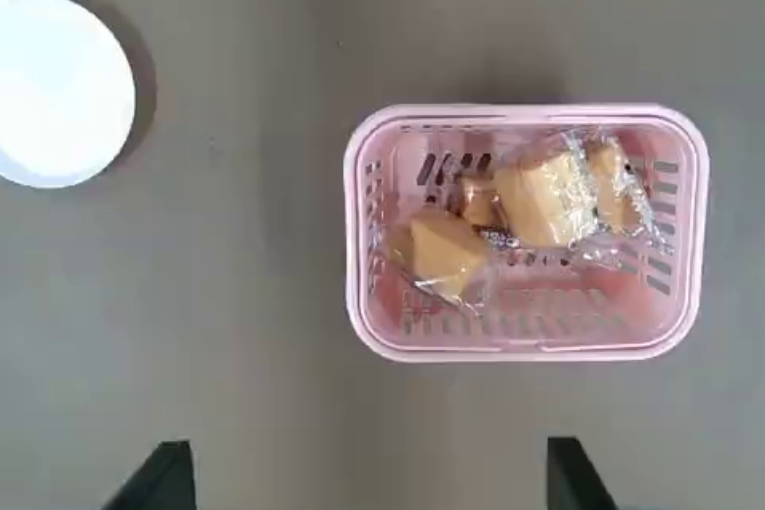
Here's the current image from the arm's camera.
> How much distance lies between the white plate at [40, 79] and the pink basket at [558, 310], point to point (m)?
0.549 m
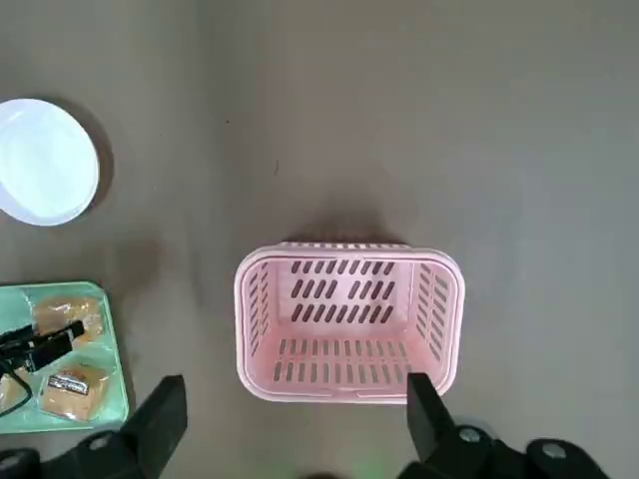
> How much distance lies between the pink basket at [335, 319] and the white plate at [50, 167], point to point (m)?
0.500 m
